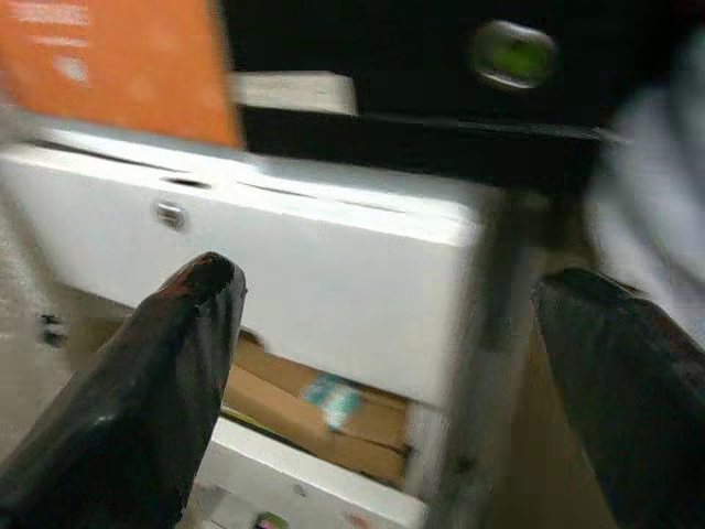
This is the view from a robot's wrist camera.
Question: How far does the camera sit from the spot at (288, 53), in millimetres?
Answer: About 216 mm.

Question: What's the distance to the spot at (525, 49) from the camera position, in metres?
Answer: About 0.175 m.

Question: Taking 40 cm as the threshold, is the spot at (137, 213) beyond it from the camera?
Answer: Nope.

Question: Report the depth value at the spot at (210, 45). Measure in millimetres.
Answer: About 236 mm.

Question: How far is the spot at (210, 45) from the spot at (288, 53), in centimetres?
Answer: About 5.0 cm.

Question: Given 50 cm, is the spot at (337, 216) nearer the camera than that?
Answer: Yep.

